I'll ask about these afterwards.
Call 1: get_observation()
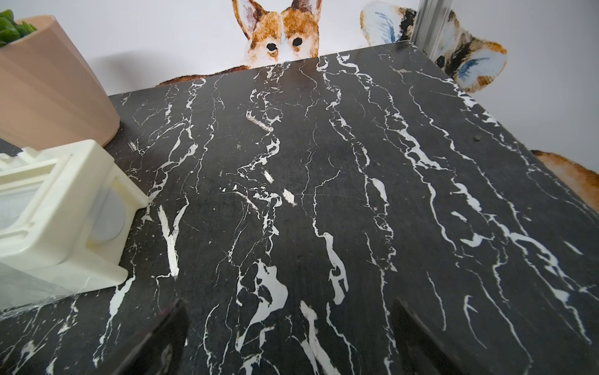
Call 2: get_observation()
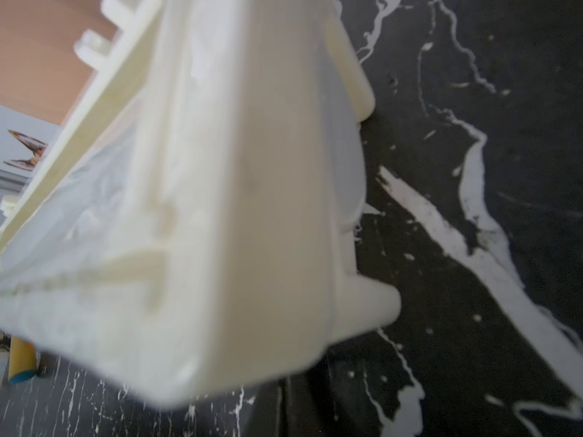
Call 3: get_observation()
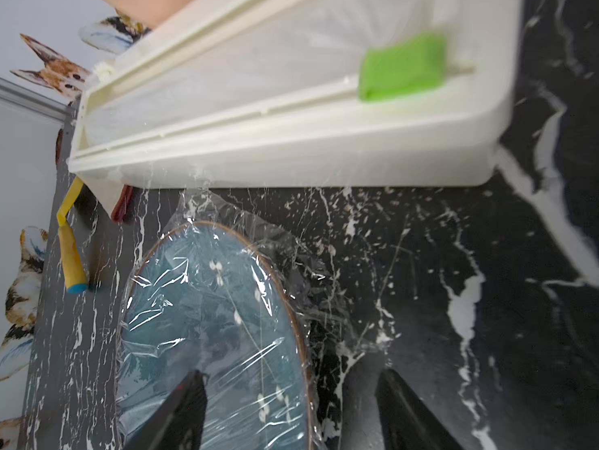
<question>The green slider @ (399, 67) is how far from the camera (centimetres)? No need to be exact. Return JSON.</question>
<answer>{"value_cm": 7}</answer>
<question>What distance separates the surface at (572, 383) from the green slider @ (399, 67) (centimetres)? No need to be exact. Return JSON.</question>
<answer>{"value_cm": 13}</answer>
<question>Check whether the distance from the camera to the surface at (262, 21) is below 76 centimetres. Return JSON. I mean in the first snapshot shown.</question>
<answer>{"value": true}</answer>
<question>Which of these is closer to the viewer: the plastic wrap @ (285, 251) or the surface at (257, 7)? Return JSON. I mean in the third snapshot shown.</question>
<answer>{"value": "surface at (257, 7)"}</answer>
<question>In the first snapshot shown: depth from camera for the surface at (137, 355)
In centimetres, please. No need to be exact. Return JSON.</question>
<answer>{"value_cm": 7}</answer>
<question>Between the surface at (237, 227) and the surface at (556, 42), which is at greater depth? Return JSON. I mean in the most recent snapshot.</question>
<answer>{"value": "surface at (237, 227)"}</answer>
